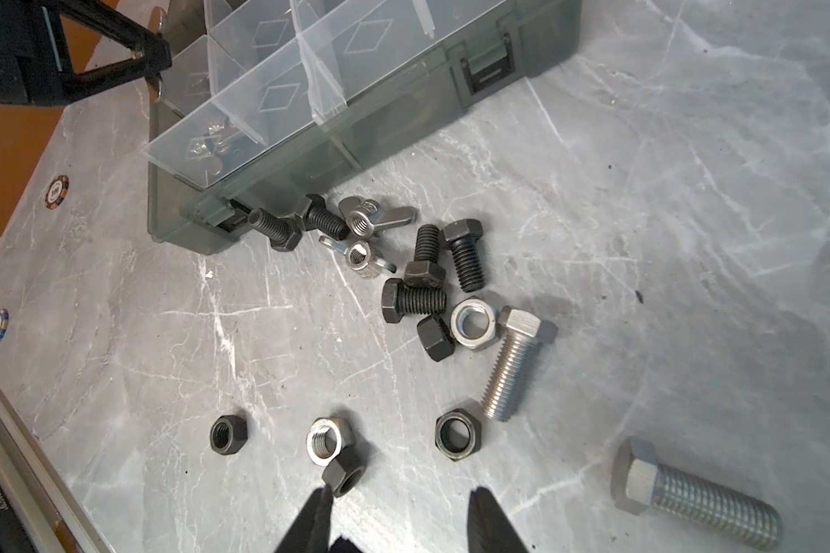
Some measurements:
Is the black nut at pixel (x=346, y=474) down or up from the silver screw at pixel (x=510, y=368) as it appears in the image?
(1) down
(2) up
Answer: 1
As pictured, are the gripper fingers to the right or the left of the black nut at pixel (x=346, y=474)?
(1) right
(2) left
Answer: 1
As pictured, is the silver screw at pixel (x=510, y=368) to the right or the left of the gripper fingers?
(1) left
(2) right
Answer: 2
